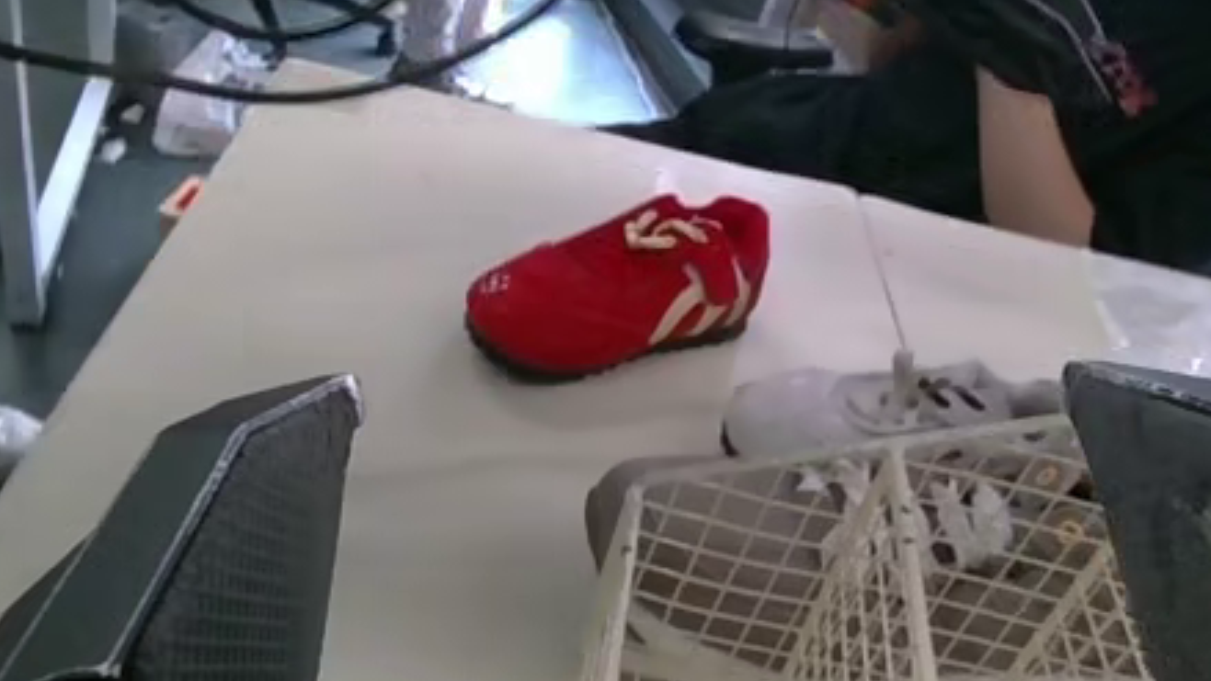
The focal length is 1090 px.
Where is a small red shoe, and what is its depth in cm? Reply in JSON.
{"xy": [668, 277], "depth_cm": 50.8}
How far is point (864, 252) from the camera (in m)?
0.667
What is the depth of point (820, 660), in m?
0.350
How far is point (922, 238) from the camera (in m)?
0.698
